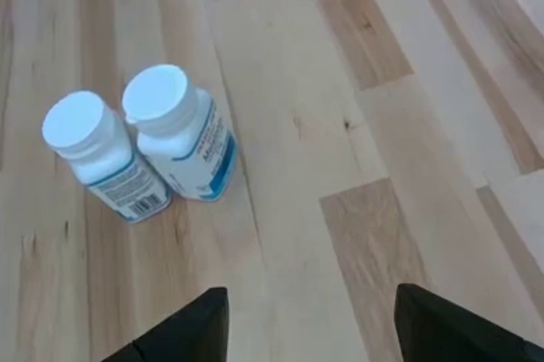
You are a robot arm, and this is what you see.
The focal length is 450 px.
the white bottle located at (83, 130) how wide
Measure in m.
Answer: Approx. 0.037 m
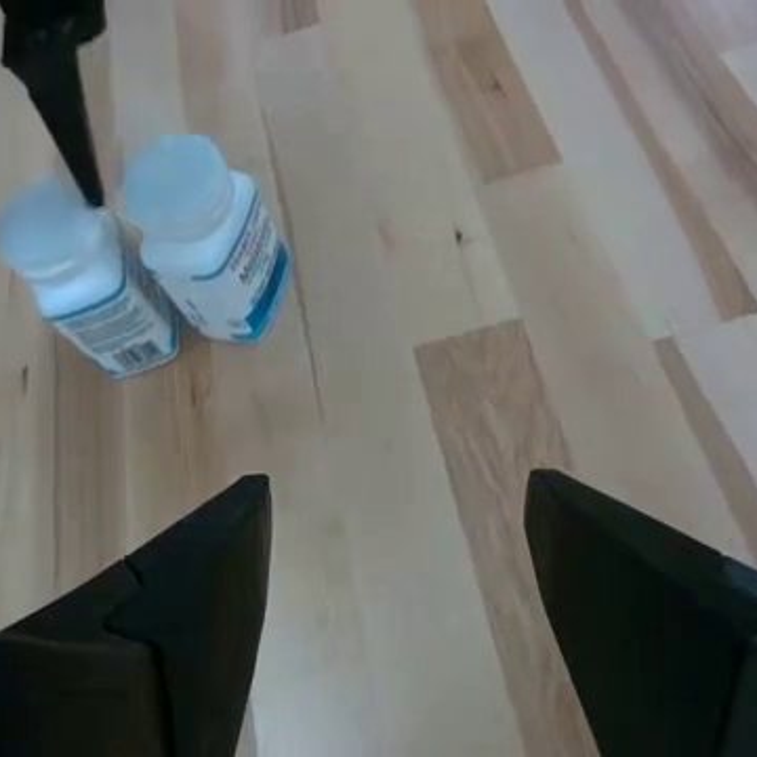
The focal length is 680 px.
the white cap located at (175, 188) how wide
Measure in m.
Answer: Approx. 0.039 m
